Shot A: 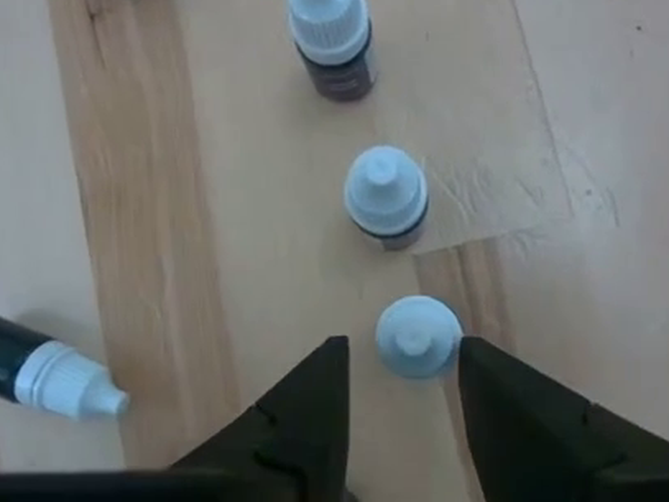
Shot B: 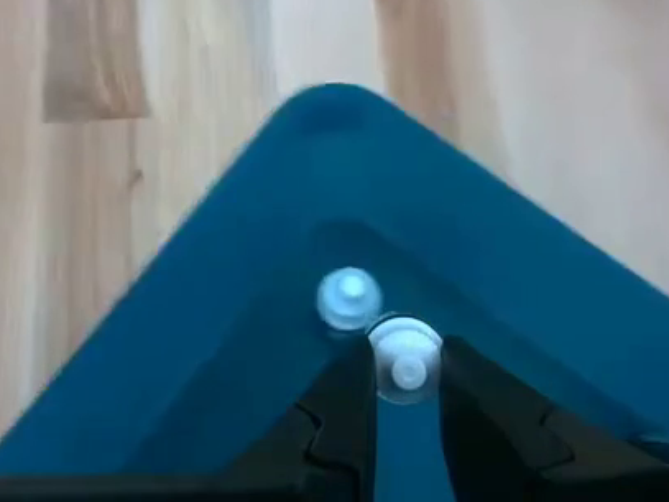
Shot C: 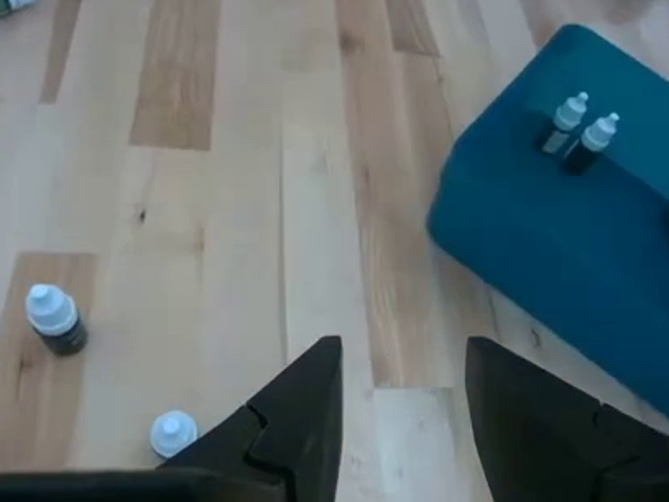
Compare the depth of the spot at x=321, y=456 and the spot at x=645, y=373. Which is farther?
The spot at x=645, y=373

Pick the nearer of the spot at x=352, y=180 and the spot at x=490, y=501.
The spot at x=490, y=501

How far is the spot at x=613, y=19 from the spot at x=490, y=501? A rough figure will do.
0.47 m

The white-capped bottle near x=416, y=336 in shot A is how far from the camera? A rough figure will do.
0.10 m

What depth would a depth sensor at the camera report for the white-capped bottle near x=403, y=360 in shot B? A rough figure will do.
0.10 m

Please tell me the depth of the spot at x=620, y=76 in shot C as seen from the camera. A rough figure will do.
0.36 m

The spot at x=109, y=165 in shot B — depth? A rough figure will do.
0.20 m

